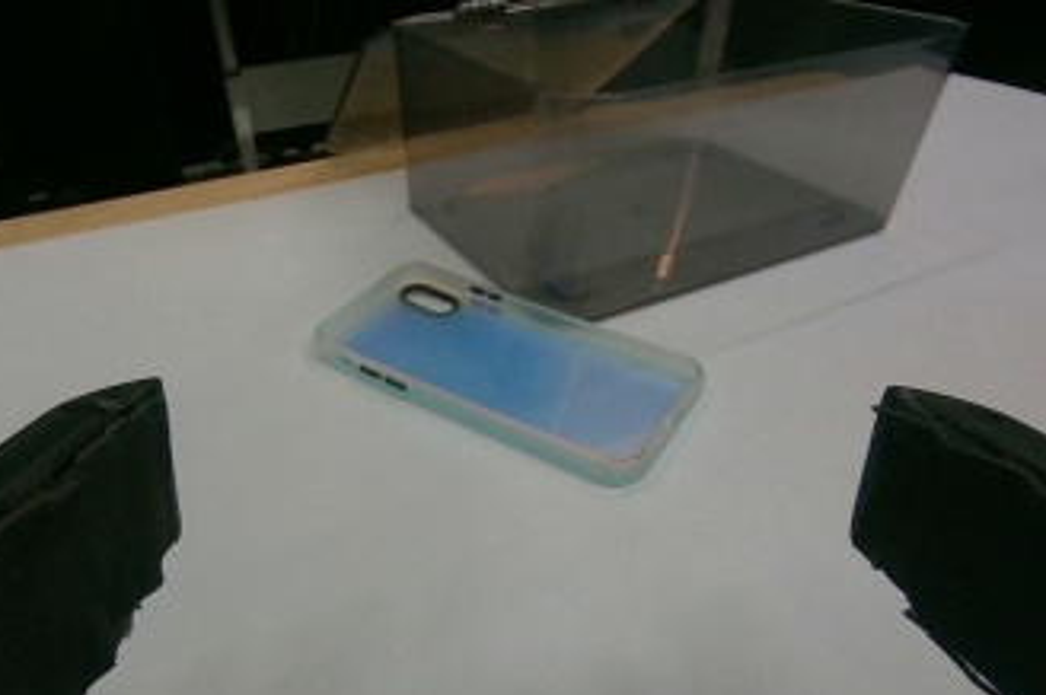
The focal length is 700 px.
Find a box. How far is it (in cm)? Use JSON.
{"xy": [658, 145], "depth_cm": 26.5}
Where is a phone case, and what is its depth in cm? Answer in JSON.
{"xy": [559, 387], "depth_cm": 26.9}
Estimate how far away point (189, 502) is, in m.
0.228
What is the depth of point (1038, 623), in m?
0.067
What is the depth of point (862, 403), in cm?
25.9
